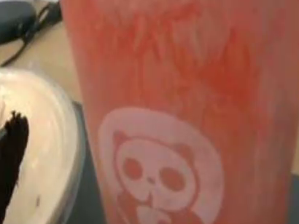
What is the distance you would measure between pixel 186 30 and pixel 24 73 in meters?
0.253

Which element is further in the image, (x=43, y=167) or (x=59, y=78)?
(x=59, y=78)

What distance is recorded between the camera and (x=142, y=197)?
3.67 inches

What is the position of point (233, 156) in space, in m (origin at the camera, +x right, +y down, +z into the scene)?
(0.019, 0.008, 0.081)

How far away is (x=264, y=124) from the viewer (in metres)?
0.080

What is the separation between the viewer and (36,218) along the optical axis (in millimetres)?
172

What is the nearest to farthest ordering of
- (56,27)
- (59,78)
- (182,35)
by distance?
(182,35)
(59,78)
(56,27)

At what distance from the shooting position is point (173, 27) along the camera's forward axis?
68mm

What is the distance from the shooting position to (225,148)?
0.080 meters

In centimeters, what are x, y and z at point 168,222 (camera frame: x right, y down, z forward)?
(0.5, 2.2, 9.3)

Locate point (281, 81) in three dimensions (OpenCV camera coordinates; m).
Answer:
(0.029, -0.005, 0.079)

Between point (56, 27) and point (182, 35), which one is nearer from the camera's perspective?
point (182, 35)

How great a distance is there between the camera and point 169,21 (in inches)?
2.68

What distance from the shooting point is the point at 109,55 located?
3.10 inches

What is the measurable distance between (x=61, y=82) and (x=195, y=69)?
1.362 ft

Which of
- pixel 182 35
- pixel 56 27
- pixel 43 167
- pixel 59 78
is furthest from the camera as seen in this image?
pixel 56 27

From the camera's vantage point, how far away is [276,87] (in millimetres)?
78

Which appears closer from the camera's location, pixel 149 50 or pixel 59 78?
pixel 149 50

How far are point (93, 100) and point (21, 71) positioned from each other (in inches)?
8.91

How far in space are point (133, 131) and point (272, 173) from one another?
0.120 ft

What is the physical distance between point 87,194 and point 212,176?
21.0 centimetres

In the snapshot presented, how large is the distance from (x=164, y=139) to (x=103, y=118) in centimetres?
1.9

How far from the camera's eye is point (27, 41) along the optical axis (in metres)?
0.590
